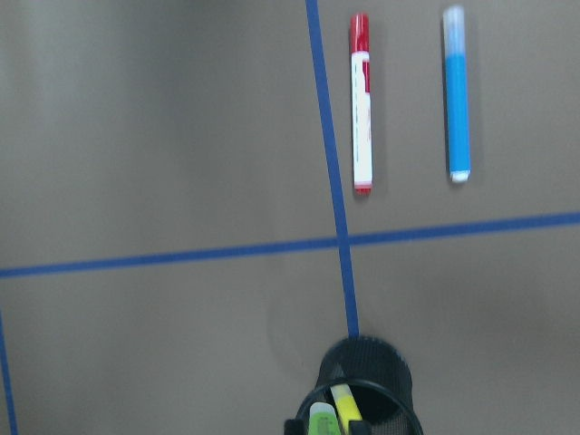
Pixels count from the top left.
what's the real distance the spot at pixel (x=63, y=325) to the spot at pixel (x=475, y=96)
465 mm
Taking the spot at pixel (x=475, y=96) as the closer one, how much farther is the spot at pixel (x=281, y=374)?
56 mm
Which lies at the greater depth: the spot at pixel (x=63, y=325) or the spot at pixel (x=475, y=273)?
The spot at pixel (x=63, y=325)
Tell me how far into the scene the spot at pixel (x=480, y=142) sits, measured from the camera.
345 mm
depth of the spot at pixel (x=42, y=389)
464 mm
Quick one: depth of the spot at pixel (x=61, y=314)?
451 mm
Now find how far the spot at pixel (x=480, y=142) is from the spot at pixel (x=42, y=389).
516 mm
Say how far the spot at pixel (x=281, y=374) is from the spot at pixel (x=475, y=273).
199 mm
